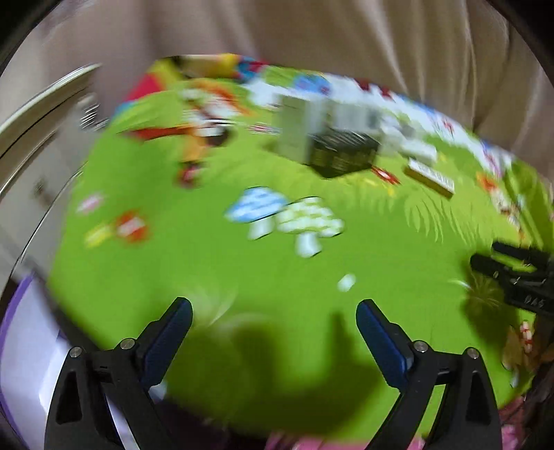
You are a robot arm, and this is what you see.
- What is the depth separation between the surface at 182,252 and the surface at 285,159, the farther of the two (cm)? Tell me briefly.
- The surface at 285,159 is 9.2 cm farther back.
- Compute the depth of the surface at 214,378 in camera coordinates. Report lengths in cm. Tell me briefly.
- Estimated at 10.7 cm.
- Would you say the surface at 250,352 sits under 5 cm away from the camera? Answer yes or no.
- No
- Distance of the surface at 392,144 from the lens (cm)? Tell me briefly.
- Depth: 25.9 cm.
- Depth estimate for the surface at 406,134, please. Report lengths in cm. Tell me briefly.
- Looks like 30.8 cm.
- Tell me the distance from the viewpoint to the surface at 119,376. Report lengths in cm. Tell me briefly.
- 4.6 cm from the camera.
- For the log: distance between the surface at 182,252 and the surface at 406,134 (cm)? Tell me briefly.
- My estimate is 41.0 cm.
